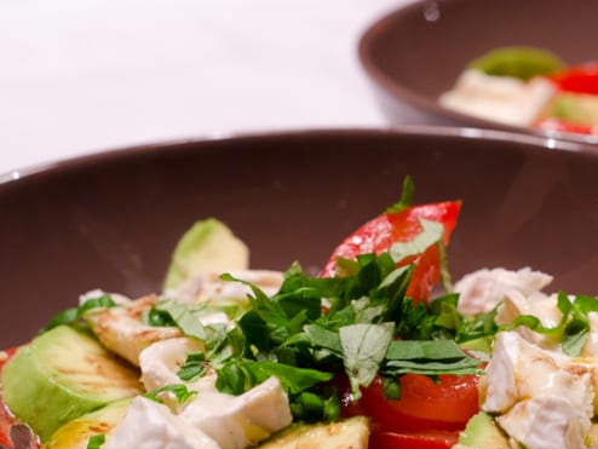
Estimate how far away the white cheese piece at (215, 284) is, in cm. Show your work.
Edges: (164, 291), (280, 287)
Actual span ≈ 3.6 cm
Apparent span = √((280 - 164)² + (291 - 287)²) = 116 px
Focal length ≈ 2060 px
Distance = focal length × actual span / apparent span = 2060 × 3.6 / 116 = 63.9 cm
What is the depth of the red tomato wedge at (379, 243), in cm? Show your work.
Edges: (332, 251), (439, 280)
Actual span ≈ 3.3 cm
Apparent span = √((439 - 332)² + (280 - 251)²) = 111 px
Distance = focal length × actual span / apparent span = 2060 × 3.3 / 111 = 61.2 cm
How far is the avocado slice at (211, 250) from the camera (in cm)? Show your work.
Edges: (164, 278), (249, 254)
Actual span ≈ 2.9 cm
Apparent span = √((249 - 164)² + (278 - 254)²) = 88 px
Distance = focal length × actual span / apparent span = 2060 × 2.9 / 88 = 67.9 cm
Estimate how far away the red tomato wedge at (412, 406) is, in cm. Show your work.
Edges: (348, 407), (478, 407)
Actual span ≈ 3.5 cm
Apparent span = 478 - 348 = 130 px
Distance = focal length × actual span / apparent span = 2060 × 3.5 / 130 = 55.5 cm
